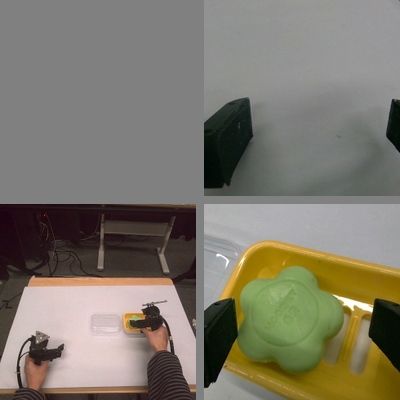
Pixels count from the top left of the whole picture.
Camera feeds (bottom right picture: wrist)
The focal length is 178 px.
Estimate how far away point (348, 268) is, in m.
0.12
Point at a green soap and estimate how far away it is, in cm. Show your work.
Position in the image: (291, 318)
Endpoints: (256, 361), (314, 276)
Span in the image = √((314 − 256)² + (361 − 276)²) = 103 px
True span ≈ 6.0 cm
Distance from the camera = focal length × true span / span in the image = 178 × 6.0 / 103 = 10.4 cm
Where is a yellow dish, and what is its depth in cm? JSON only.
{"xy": [396, 291], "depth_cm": 11.5}
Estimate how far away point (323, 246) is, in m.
0.16
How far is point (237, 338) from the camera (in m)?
0.10
